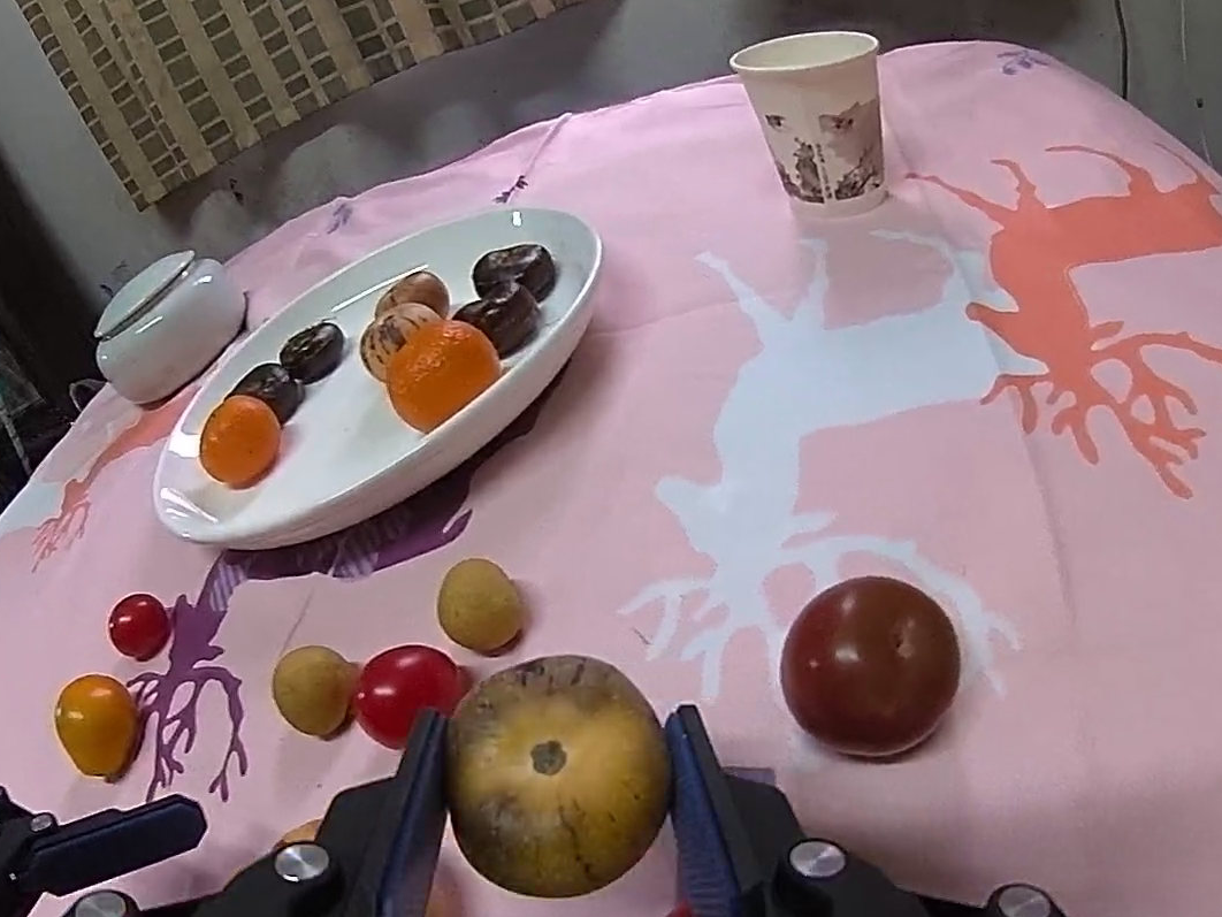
Which one, the paper cup or the small yellow-brown round fruit at (479,604), is not the rightmost of the two? Return JSON. -> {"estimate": "the small yellow-brown round fruit"}
If the small yellow-brown round fruit at (479,604) and the paper cup traded places, would the paper cup end up to the right or left of the small yellow-brown round fruit at (479,604)? Return JSON. -> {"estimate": "left"}
In the picture, is moving to the white oval plate at (319,470) from the centre a move towards or away from the right edge? Return JSON. -> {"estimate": "away from"}
If this image were a map with north pointing down, which of the paper cup or the small yellow-brown round fruit at (479,604) would lie further north? Return JSON. -> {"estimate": "the small yellow-brown round fruit"}
